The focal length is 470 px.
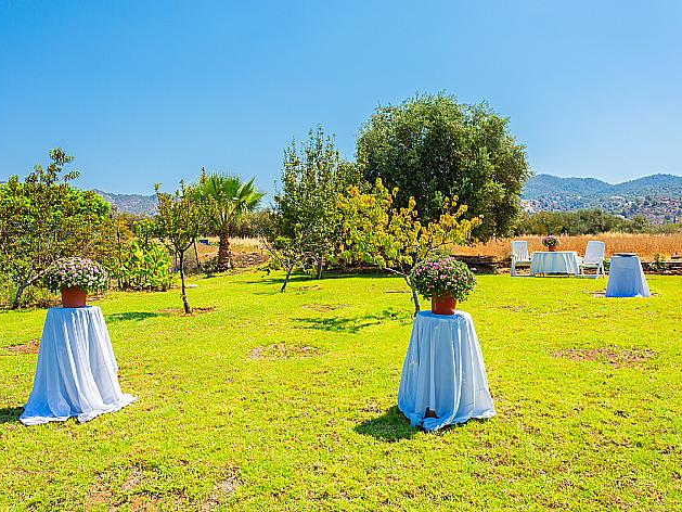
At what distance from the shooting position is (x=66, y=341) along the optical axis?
167 inches

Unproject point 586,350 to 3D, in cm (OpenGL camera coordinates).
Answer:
(330, -128, -636)

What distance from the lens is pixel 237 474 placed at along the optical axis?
3.30 metres

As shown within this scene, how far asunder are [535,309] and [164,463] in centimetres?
795

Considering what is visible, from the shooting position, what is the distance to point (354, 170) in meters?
17.2

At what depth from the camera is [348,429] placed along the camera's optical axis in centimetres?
398

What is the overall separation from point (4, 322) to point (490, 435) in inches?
359

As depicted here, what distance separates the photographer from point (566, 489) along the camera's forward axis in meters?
3.08

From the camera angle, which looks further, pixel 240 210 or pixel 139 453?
pixel 240 210

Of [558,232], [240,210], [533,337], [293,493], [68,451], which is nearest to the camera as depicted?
[293,493]

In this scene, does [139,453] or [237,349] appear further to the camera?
[237,349]

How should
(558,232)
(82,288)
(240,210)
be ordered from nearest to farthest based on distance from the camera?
(82,288) < (240,210) < (558,232)

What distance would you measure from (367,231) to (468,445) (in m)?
5.93

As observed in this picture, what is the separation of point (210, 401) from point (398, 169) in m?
14.2

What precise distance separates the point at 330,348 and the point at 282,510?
12.5 ft

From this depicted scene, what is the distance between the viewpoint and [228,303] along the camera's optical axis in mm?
10829

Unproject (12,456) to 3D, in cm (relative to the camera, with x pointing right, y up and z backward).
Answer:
(-257, -156, -358)

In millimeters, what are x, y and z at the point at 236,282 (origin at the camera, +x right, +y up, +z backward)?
(-3518, -896, -15645)

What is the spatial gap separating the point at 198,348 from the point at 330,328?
232 cm

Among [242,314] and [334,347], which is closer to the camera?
[334,347]

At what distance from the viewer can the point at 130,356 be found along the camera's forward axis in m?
6.42

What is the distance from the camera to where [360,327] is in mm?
8152

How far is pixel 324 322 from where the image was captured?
857cm
